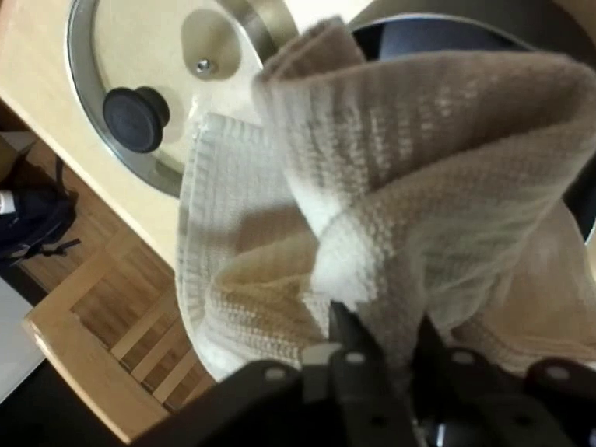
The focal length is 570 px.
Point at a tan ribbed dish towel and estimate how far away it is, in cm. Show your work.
Location: (375, 204)
Opposite edges: (403, 57), (404, 363)
Apparent size = √((404 - 403)² + (363 - 57)²) = 306 px
Physical size ≈ 7.7 cm
Depth = focal length · physical size / apparent size = 570 · 7.7 / 306 = 14.3 cm
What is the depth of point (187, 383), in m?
0.851
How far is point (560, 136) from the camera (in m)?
0.143
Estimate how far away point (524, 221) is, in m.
0.152
